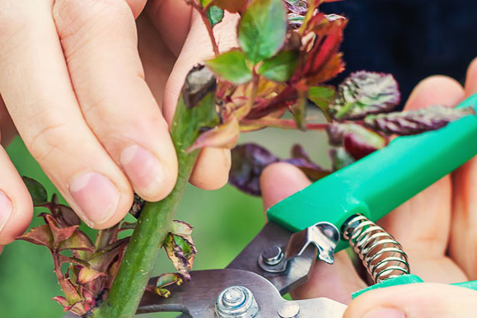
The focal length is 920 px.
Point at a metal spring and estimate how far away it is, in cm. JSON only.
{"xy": [376, 249], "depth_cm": 29.2}
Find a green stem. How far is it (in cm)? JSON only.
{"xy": [145, 240], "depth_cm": 24.1}
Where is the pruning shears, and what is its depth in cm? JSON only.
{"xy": [323, 230], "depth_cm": 30.6}
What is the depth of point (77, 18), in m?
0.273
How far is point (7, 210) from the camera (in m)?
0.269
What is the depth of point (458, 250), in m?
0.383
